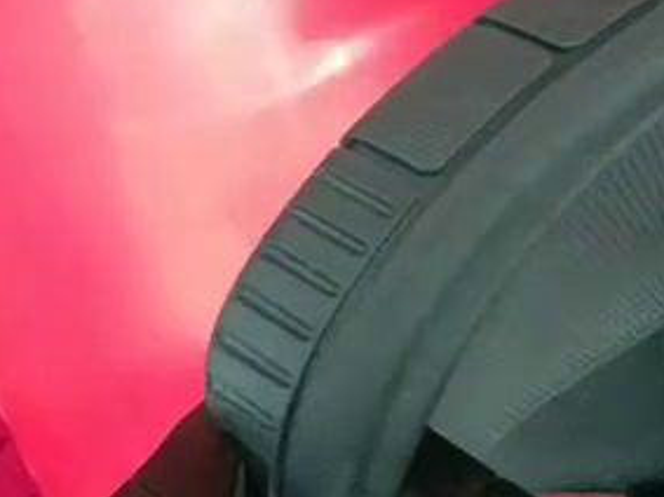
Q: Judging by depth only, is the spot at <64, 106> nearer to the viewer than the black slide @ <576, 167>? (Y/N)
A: N
